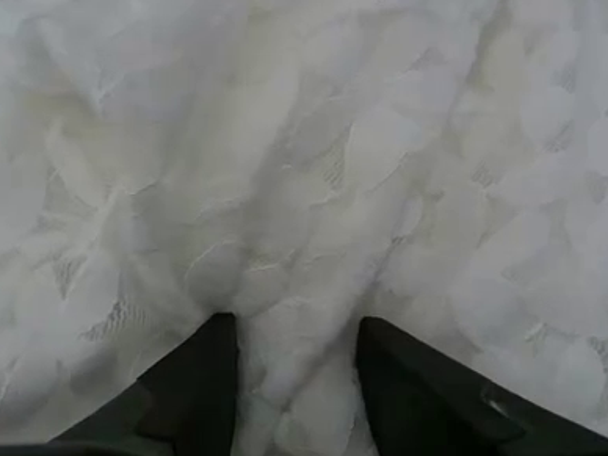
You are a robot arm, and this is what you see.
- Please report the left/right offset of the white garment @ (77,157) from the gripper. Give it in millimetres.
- 49 mm left
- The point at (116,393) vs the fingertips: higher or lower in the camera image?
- lower
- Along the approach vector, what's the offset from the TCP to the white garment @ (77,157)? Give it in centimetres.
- 1.9 cm
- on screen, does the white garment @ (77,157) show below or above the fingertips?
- above
